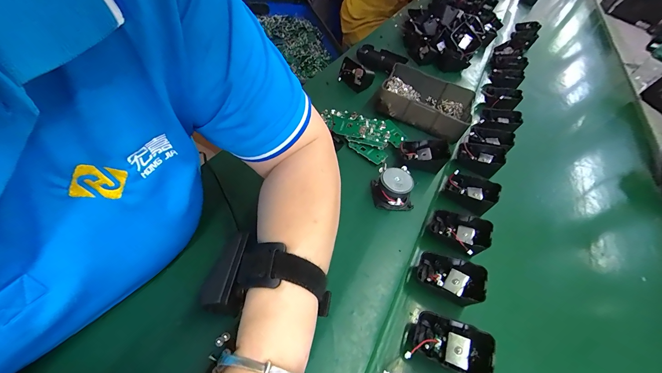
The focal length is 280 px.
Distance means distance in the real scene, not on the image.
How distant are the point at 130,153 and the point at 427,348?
0.998 ft

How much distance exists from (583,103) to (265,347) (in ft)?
4.756

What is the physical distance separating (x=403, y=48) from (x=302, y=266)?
683mm

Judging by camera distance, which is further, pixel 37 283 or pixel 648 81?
pixel 648 81

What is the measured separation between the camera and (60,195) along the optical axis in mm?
169

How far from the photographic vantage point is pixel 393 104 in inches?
19.03

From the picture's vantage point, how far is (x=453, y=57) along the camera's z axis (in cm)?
65.3

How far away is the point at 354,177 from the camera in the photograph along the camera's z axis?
0.407 metres

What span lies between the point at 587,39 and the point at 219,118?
5.157ft

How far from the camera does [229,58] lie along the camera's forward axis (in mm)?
195

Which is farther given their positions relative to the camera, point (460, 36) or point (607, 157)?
point (607, 157)

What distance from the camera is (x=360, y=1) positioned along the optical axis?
1141mm

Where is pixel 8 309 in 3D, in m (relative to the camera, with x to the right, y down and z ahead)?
(-0.195, 0.074, 0.169)

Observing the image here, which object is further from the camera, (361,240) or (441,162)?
(441,162)

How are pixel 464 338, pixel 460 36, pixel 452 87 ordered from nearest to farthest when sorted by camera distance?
pixel 464 338 → pixel 452 87 → pixel 460 36

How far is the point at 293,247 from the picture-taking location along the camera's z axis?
223 millimetres

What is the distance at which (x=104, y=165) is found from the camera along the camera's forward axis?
0.177 meters

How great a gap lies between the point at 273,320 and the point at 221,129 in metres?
0.147

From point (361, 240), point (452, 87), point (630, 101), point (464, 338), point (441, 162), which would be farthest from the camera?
point (630, 101)

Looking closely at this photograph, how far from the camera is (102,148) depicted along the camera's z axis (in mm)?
172

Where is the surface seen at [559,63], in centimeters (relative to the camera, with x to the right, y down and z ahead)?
(96.3, -51.8, 117.7)

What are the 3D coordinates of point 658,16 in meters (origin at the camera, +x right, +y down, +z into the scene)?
(1.374, -0.711, 1.171)

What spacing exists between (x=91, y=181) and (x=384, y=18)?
1.176 metres
